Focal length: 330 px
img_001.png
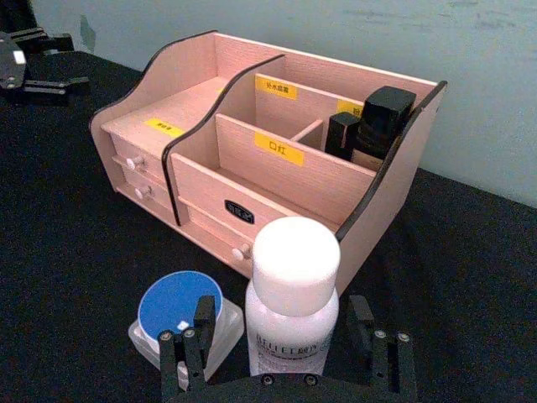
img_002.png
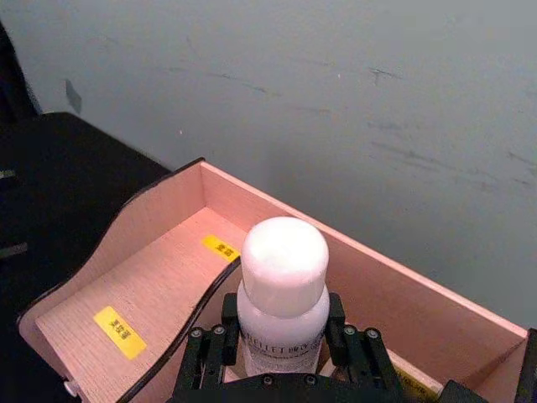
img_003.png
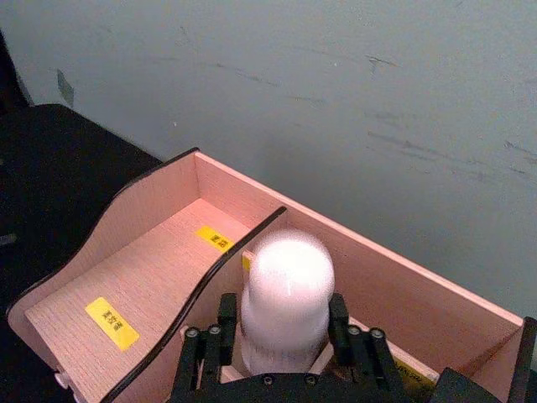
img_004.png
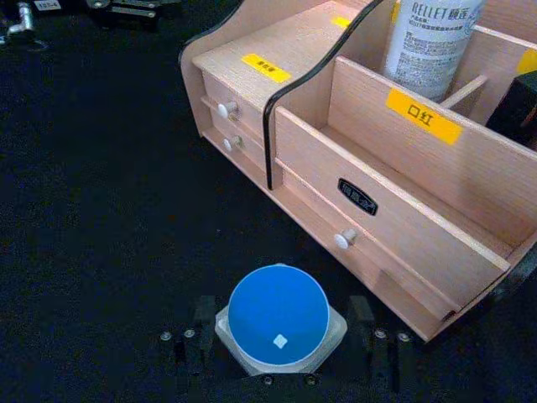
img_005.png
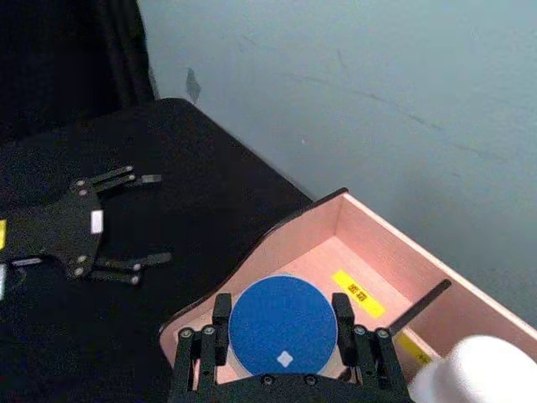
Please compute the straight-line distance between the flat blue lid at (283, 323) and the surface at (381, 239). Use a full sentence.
The straight-line distance between the flat blue lid at (283, 323) and the surface at (381, 239) is 0.154m.
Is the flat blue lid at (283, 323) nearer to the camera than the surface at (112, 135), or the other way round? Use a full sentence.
Looking at the surface at (112, 135) and the flat blue lid at (283, 323), what sits nearer the lens is the flat blue lid at (283, 323).
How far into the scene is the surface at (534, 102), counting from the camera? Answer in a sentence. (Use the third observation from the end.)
The distance between the camera and the surface at (534, 102) comes out to 0.205m.
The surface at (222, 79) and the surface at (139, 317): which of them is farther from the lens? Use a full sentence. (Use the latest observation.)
Given the surface at (222, 79) and the surface at (139, 317), the farther one from the lens is the surface at (222, 79).
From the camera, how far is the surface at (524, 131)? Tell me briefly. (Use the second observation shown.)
The surface at (524, 131) is at a depth of 0.215m.
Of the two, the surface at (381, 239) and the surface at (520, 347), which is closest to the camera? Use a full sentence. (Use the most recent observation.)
Looking at the surface at (381, 239) and the surface at (520, 347), what sits nearer the lens is the surface at (520, 347).
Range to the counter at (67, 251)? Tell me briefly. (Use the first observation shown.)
The counter at (67, 251) is at a depth of 0.316m.
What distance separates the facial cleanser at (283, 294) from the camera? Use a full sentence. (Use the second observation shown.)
The distance between the lens and the facial cleanser at (283, 294) is 0.118m.
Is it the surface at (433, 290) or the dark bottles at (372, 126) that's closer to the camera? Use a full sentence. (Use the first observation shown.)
Out of the surface at (433, 290) and the dark bottles at (372, 126), closest to the camera is the dark bottles at (372, 126).
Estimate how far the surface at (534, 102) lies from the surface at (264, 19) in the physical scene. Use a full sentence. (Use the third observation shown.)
The distance of the surface at (264, 19) from the surface at (534, 102) is about 0.215m.
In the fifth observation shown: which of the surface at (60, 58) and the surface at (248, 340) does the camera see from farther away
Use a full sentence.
Between the surface at (60, 58) and the surface at (248, 340), the one lying at greater depth is the surface at (60, 58).
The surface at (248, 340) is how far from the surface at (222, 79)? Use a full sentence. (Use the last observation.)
The surface at (248, 340) lies at a distance from the surface at (222, 79) of about 0.514m.
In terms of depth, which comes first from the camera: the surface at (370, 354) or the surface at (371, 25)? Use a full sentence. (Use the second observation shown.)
Of the surface at (370, 354) and the surface at (371, 25), the camera is closer to the surface at (370, 354).
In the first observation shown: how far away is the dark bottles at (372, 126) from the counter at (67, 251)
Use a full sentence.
In the real scene, the counter at (67, 251) and the dark bottles at (372, 126) are separated by 0.297m, point to point.
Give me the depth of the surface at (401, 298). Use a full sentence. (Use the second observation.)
Relative to the camera, the surface at (401, 298) sits at a depth of 0.223m.
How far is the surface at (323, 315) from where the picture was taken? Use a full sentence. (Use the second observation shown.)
From the look of it, the surface at (323, 315) is 0.139m from the camera.
